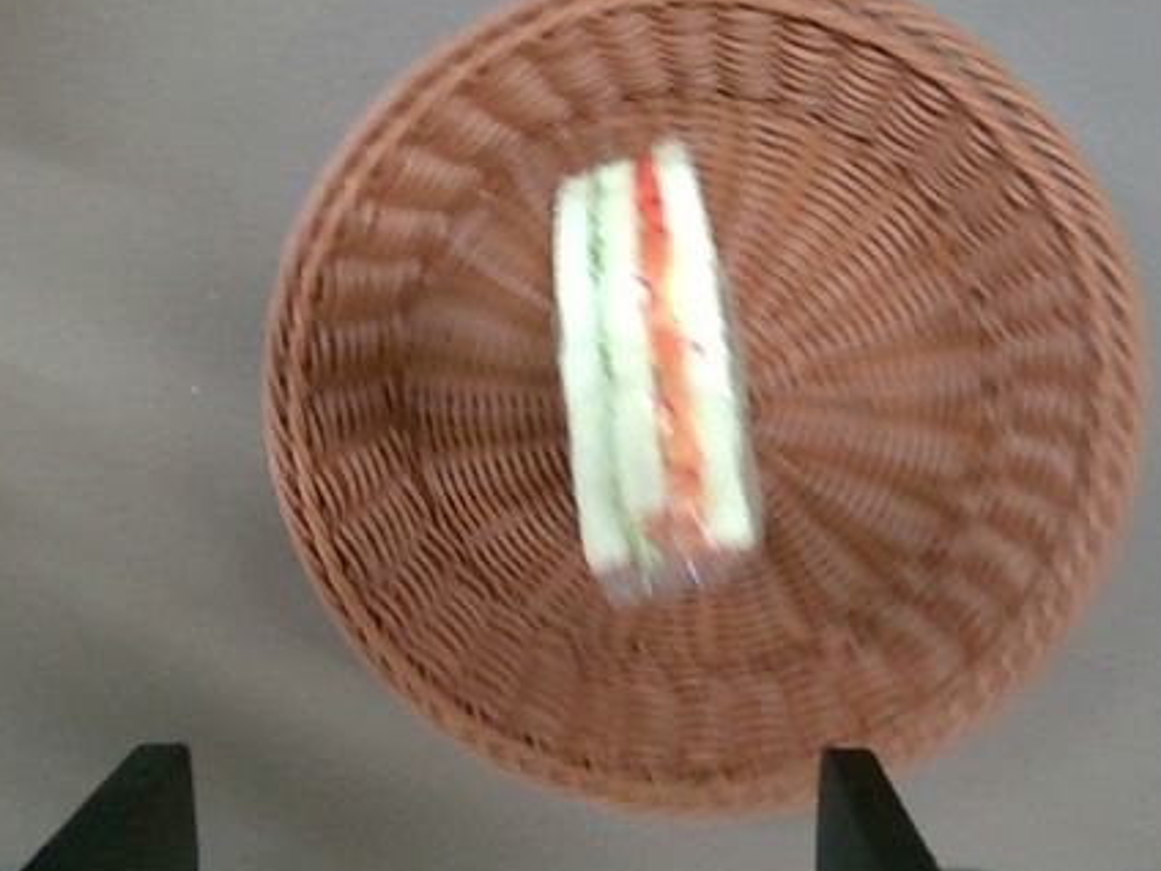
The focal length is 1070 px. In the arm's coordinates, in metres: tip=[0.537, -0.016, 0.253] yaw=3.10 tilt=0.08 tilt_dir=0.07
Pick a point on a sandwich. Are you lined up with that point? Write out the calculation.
Sandwich: at (650, 365)
Going straight down, the gripper lands at: (580, 533)
Error right in the image ≈ 0.018 m
Error up in the image ≈ 0.042 m
Image right, in the arm's axes = (cos(yaw), sin(yaw)) = (cos(3.10), sin(3.10)) = (-0.999, 0.042)
Image up, in the arm's axes = (-sin(yaw), cos(yaw)) = (-0.042, -0.999)
Move = error right · image right + error up · image up = 0.018 · (-0.999, 0.042) + 0.042 · (-0.042, -0.999) = (-0.020, -0.041) m
Target = tip + move = (0.537, -0.016) + (-0.020, -0.041) = (0.517, -0.057) m
Distance to move = √((-0.020)² + (-0.041)²) = 0.046 m
Lined up (within 0.02 m)? 0.046 ≥ 0.02, so no
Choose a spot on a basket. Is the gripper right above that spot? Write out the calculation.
Basket: at (398, 546)
Going straight down, the gripper lands at: (580, 533)
Error right in the image ≈ -0.077 m
Error up in the image ≈ -0.034 m
Image right, in the arm's axes = (cos(yaw), sin(yaw)) = (cos(3.10), sin(3.10)) = (-0.999, 0.042)
Image up, in the arm's axes = (-sin(yaw), cos(yaw)) = (-0.042, -0.999)
Move = error right · image right + error up · image up = -0.077 · (-0.999, 0.042) + (-0.034) · (-0.042, -0.999) = (0.078, 0.031) m
Target = tip + move = (0.537, -0.016) + (0.078, 0.031) = (0.615, 0.015) m
Distance to move = √(0.078² + 0.031²) = 0.084 m
Lined up (within 0.02 m)? 0.084 ≥ 0.02, so no
